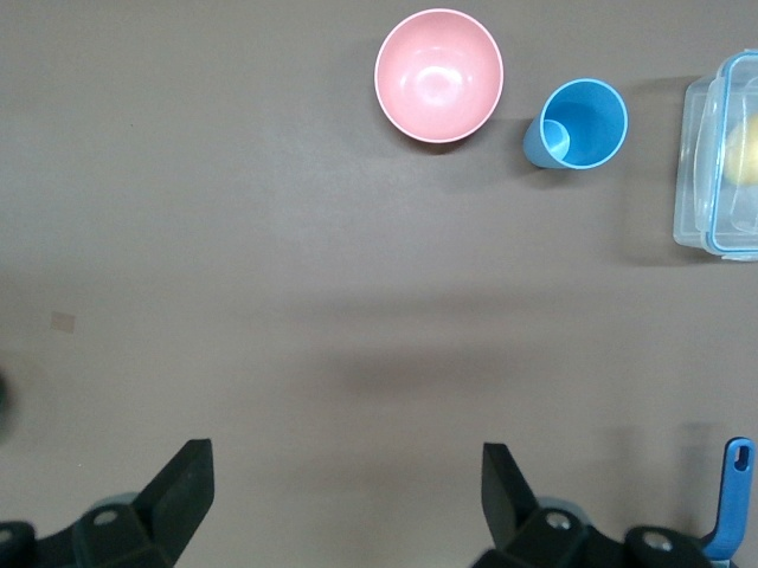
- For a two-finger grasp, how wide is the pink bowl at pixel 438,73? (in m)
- 0.135 m.
